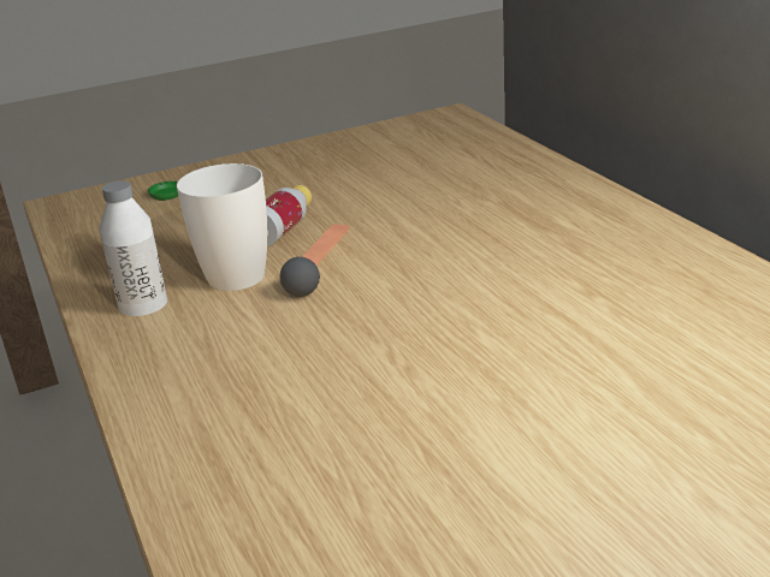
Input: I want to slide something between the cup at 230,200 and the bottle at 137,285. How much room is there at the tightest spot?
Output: roughly 38 millimetres
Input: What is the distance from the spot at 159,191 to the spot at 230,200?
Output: roughly 380 millimetres
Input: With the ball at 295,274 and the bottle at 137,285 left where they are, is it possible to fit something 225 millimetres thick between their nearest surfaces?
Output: no
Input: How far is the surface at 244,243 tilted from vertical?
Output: roughly 6 degrees
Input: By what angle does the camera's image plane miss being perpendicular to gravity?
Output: roughly 61 degrees
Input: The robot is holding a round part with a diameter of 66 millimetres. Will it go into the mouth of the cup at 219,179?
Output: yes
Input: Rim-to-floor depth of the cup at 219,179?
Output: roughly 120 millimetres
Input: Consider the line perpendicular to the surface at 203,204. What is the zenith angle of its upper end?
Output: roughly 89 degrees
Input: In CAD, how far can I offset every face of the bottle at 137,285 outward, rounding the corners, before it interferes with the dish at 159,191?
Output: roughly 269 millimetres
